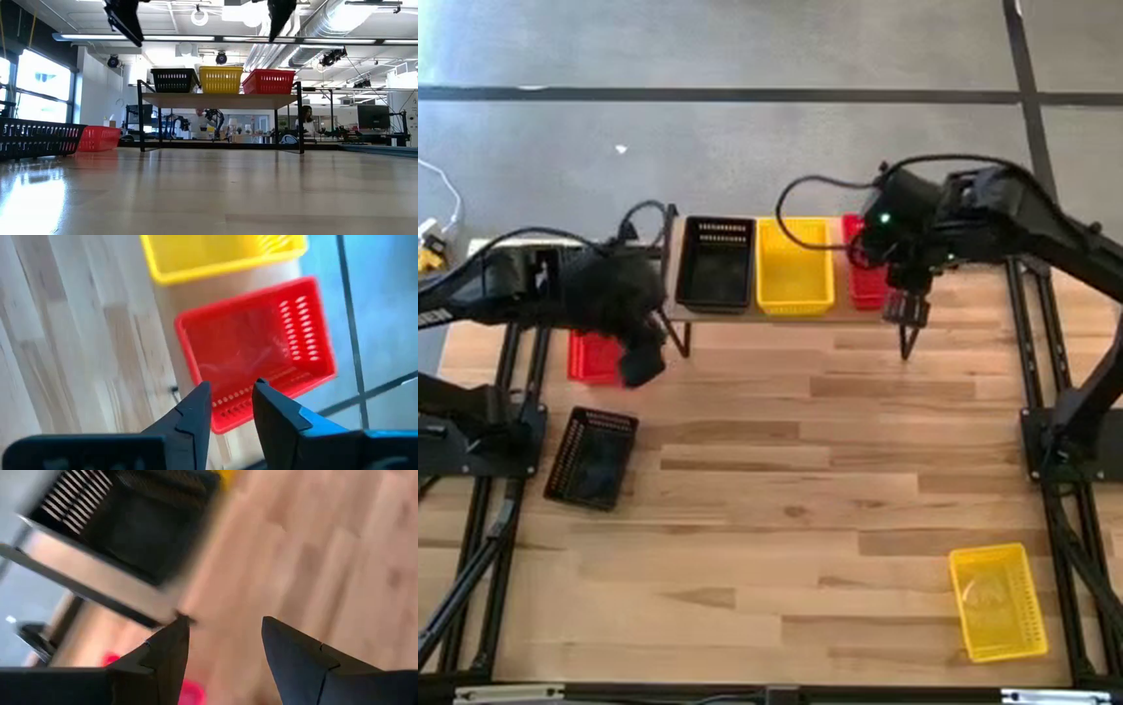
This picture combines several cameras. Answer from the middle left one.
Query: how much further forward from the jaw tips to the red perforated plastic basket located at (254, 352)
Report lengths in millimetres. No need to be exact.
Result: 155
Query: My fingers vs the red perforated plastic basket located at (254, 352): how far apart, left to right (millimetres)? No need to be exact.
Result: right: 42
